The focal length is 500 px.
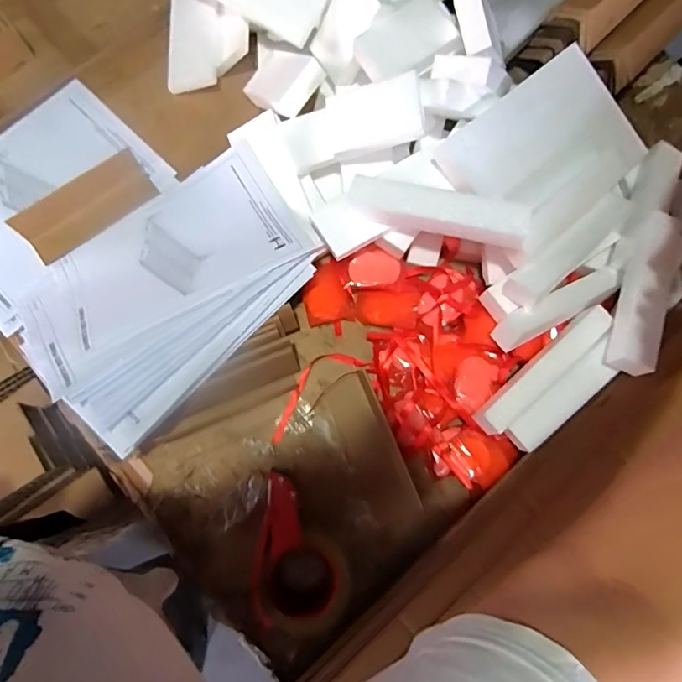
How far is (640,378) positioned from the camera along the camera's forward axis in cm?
56.2

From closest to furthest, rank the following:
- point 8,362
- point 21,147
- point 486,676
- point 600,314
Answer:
point 486,676
point 600,314
point 21,147
point 8,362

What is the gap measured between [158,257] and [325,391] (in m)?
0.269

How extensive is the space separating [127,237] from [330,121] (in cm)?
29.8

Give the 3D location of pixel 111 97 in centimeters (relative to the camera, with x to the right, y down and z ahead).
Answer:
(-33.5, -35.5, 73.1)

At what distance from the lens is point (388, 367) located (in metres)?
0.633

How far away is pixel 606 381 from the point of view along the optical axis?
1.913 ft

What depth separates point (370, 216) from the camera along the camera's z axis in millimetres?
582

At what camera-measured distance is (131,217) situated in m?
0.662

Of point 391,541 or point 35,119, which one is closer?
point 391,541

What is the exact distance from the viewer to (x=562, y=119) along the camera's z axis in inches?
24.94

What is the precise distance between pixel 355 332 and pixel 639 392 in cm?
32.9

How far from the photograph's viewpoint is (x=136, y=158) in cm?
66.3

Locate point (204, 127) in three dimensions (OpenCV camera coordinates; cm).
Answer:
(-19.8, -30.6, 72.3)

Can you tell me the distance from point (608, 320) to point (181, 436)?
52.9 centimetres

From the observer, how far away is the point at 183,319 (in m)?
0.548

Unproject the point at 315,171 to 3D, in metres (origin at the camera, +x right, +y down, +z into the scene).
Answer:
(-0.034, -0.223, 0.664)

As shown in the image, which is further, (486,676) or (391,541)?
(391,541)

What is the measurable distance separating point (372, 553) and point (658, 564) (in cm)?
39.9

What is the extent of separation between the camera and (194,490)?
60.2 centimetres

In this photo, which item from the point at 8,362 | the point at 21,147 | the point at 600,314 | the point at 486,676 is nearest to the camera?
the point at 486,676

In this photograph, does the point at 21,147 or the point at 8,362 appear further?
the point at 8,362

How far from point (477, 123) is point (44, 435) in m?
0.761
